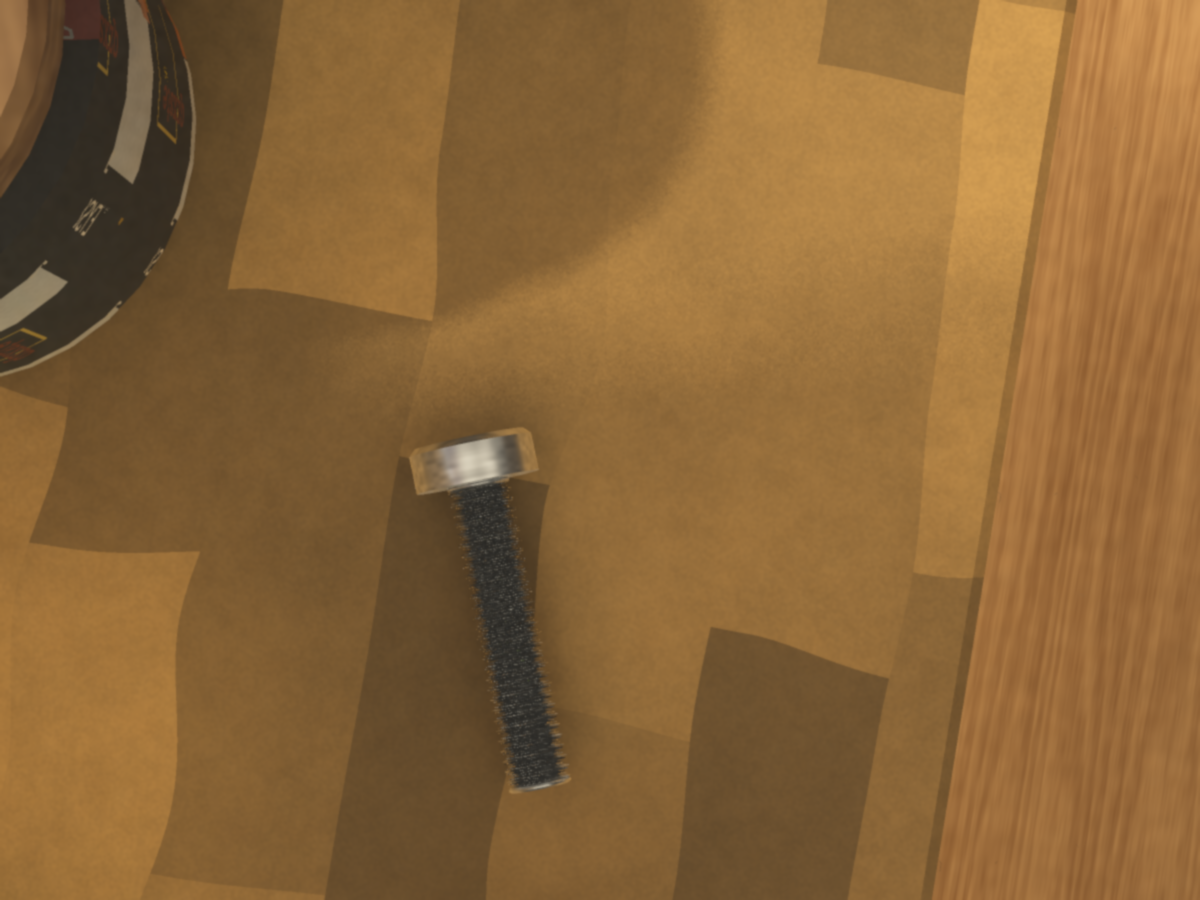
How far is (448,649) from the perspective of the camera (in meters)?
0.472

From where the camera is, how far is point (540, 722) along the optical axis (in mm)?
460

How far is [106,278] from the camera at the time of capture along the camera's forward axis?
17.43 inches

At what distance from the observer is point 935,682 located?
0.472 metres

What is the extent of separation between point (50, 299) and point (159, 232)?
3.8cm

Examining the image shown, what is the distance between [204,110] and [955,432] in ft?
0.420

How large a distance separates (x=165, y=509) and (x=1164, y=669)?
3.308 ft

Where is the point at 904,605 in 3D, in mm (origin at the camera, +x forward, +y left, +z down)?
(473, -47, 24)

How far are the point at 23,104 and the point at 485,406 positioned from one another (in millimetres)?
129

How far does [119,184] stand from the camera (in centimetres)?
41.5

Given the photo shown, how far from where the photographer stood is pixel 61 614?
1.550ft

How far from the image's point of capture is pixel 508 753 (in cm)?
46.0

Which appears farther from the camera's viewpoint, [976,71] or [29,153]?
[976,71]

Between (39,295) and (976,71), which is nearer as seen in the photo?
(39,295)

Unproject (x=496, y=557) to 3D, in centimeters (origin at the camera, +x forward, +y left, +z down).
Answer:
(46.0, 1.6, 1.6)

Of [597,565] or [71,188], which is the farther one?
[597,565]

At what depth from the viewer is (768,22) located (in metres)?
0.476
